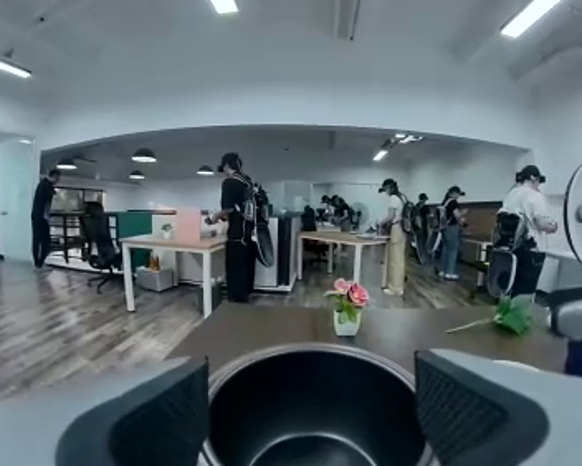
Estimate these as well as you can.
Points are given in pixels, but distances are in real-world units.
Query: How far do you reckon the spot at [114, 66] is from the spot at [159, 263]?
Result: Roughly 310.3 centimeters in a straight line.
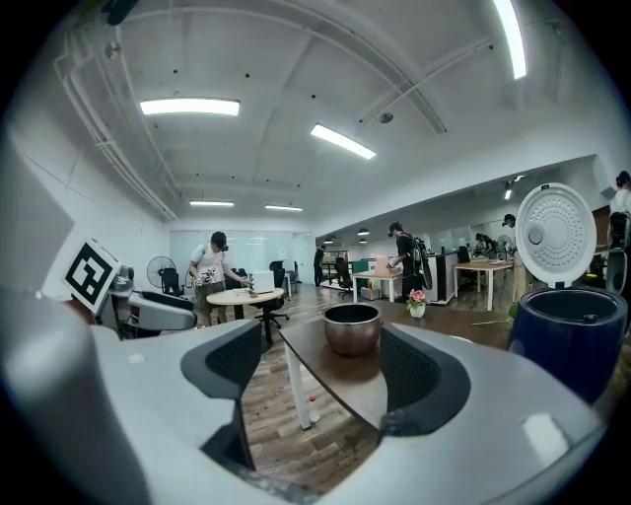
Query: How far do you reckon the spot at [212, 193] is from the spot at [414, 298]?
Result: Roughly 589.4 centimeters in a straight line.
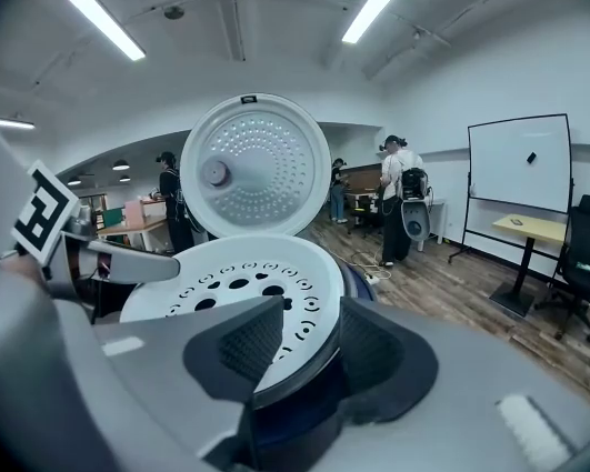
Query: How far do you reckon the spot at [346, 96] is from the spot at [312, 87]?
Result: Roughly 63.4 centimeters in a straight line.
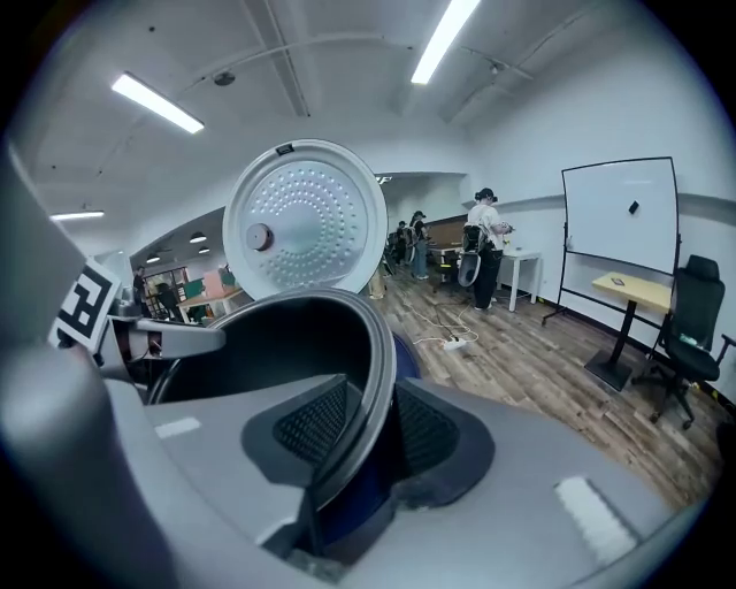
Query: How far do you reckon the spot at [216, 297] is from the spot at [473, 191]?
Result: Roughly 420.3 centimeters in a straight line.
